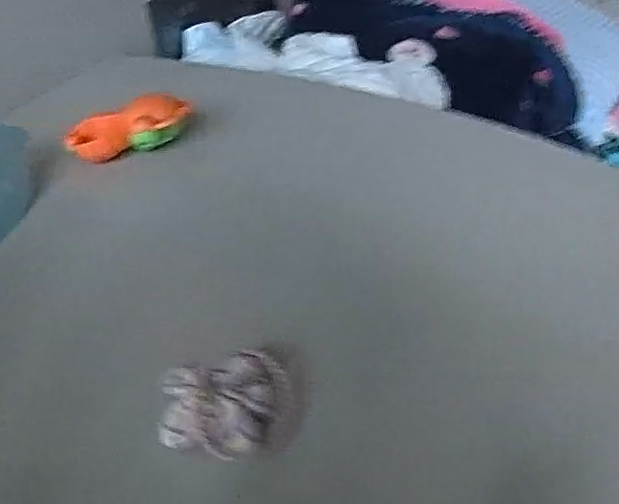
lens-to-spot at pixel [523, 484] distance (metres) = 0.157
the spot at pixel [601, 126] behind the spot at pixel [180, 481] (depth) (metres) = 0.519
the spot at pixel [500, 2] distance from lens (metres) = 0.570
the spot at pixel [62, 204] z distance from camera (metres) = 0.297
line length the spot at pixel [601, 126] to the spot at pixel [439, 122] (metres) = 0.470
